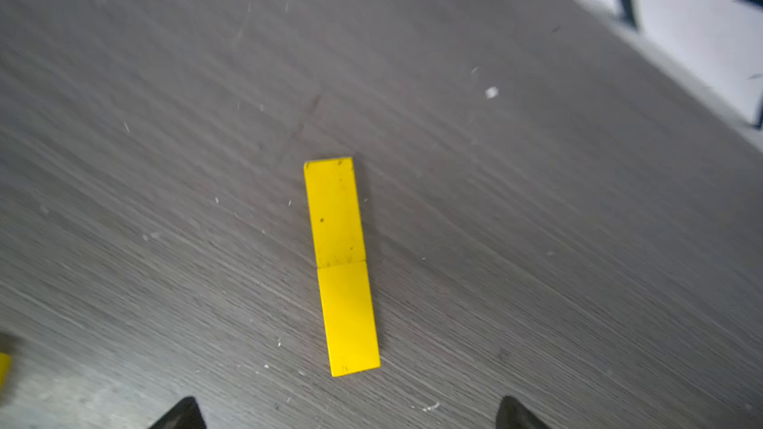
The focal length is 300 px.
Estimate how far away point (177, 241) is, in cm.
18.0
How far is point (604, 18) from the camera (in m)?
0.249
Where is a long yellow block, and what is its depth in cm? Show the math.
Location: (331, 187)
Endpoints: (318, 269), (365, 263)
Apparent size = √((365 - 318)² + (269 - 263)²) = 47 px
Actual size ≈ 2.8 cm
Distance = focal length · actual size / apparent size = 300 · 2.8 / 47 = 17.9 cm
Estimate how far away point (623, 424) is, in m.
0.215
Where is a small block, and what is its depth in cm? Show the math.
Location: (343, 281)
Endpoints: (324, 322), (373, 315)
Apparent size = √((373 - 324)² + (322 - 315)²) = 49 px
Actual size ≈ 2.9 cm
Distance = focal length · actual size / apparent size = 300 · 2.9 / 49 = 17.8 cm
